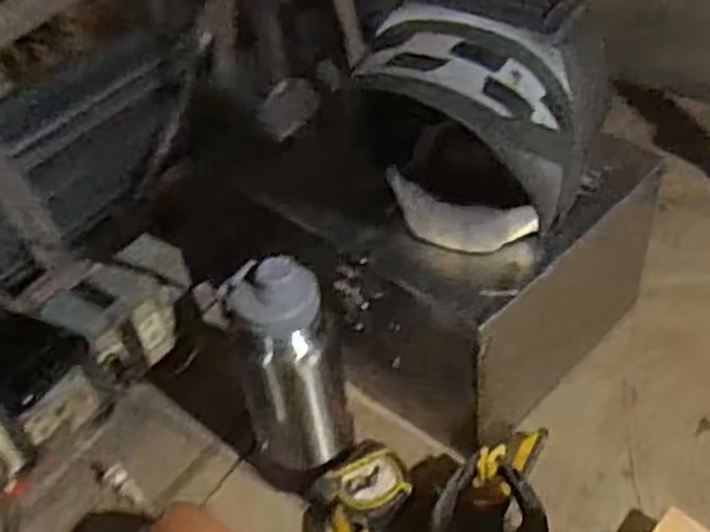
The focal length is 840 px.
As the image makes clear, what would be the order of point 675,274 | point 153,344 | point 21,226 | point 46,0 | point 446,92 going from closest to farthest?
point 446,92 < point 153,344 < point 675,274 < point 46,0 < point 21,226

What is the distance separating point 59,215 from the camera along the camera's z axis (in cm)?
158.8

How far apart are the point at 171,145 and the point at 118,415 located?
2.437ft

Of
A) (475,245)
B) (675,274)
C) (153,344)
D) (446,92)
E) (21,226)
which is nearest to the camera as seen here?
(446,92)

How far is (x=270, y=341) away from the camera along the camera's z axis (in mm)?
706

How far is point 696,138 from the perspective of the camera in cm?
118.9

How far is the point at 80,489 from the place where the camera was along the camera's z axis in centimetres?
85.1

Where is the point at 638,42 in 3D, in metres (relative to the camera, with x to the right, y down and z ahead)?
(0.651, -0.515, 1.882)

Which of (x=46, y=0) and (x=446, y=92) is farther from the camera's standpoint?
(x=46, y=0)

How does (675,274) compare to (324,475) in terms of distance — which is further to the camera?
(675,274)

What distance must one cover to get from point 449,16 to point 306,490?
0.450m

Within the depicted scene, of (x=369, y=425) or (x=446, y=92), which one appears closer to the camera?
(x=446, y=92)

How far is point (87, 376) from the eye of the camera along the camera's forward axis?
0.768 meters

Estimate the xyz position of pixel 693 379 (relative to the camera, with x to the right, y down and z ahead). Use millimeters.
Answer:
(364, 121, 857)

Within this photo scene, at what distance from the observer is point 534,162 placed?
1.893 feet

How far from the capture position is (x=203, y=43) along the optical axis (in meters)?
1.512

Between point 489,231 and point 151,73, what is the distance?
1.238m

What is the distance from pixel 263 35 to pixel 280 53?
86 millimetres

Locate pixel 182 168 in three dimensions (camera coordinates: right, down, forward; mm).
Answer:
(-300, -172, 1548)

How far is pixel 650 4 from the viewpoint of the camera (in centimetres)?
181.6

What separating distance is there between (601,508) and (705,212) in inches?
17.29

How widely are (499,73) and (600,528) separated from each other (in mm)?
425

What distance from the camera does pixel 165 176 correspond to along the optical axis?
1.547m
